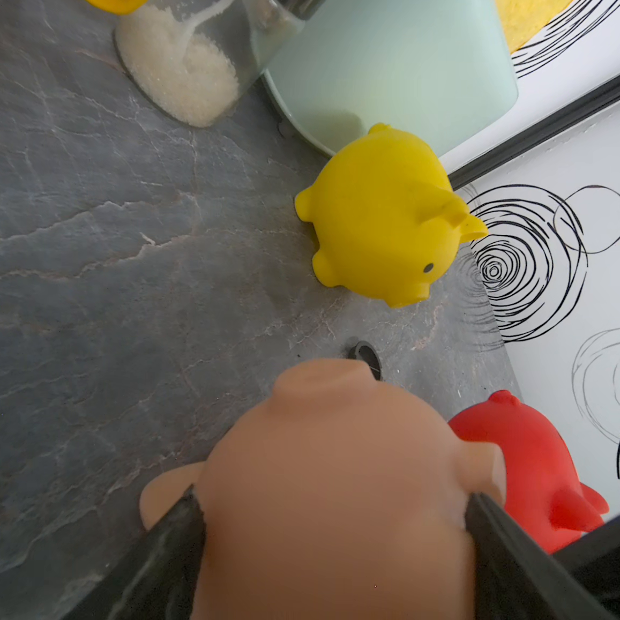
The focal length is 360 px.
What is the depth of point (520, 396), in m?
0.68
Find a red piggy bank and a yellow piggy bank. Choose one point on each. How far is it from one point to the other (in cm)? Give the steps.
Red piggy bank: at (527, 461), depth ≈ 25.9 cm
Yellow piggy bank: at (377, 221), depth ≈ 23.0 cm
Difference in the image plane ≈ 19.1 cm
Depth difference = 25.9 - 23.0 = 2.9 cm
Distance = √(difference in the image plane² + depth difference²) = √(19.1² + 2.9²) = 19.3 cm
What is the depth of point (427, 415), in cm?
10.0
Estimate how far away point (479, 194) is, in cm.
80.2
